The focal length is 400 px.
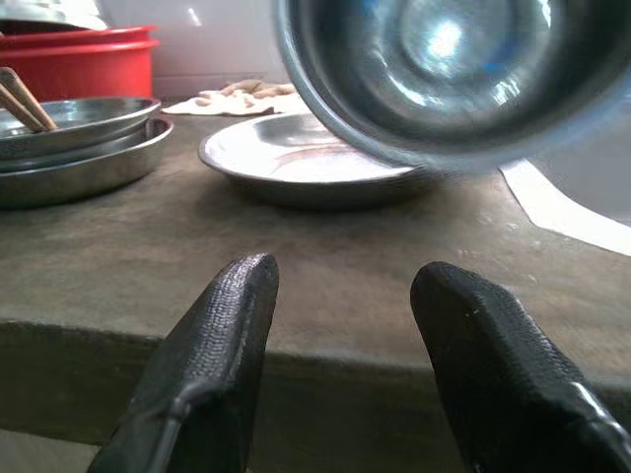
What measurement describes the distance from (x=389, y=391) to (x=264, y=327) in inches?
2.52

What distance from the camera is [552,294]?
0.15 meters

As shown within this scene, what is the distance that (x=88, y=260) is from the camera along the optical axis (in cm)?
19.5

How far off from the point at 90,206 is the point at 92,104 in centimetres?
13.7

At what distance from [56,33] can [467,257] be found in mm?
488

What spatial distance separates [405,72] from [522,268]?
106 mm

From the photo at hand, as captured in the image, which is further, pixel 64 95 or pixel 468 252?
pixel 64 95

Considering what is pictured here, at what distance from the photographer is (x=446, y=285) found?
0.09 metres

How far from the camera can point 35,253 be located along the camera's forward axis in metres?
0.20

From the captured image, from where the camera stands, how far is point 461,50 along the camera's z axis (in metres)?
0.18

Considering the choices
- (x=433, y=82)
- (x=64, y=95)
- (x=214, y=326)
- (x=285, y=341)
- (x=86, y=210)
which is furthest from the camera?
(x=64, y=95)

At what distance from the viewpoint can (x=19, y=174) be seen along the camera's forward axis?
0.23 metres

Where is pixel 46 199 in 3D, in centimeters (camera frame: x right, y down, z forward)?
(-17.5, -2.1, 25.6)

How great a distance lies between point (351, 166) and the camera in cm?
30.1

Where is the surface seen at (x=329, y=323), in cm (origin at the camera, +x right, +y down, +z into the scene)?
(0.4, 3.3, 14.4)

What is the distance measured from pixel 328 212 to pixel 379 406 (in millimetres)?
117

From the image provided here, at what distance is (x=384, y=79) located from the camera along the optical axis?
0.19 m

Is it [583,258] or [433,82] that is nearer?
[583,258]

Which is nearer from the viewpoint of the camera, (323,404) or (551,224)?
(323,404)

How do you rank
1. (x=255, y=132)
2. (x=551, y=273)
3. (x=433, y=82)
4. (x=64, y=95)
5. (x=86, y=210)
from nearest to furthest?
(x=551, y=273) → (x=433, y=82) → (x=86, y=210) → (x=255, y=132) → (x=64, y=95)

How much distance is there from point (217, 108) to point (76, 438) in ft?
1.48

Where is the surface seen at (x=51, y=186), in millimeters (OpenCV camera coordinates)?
(-165, -28, 247)

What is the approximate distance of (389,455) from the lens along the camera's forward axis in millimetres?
145
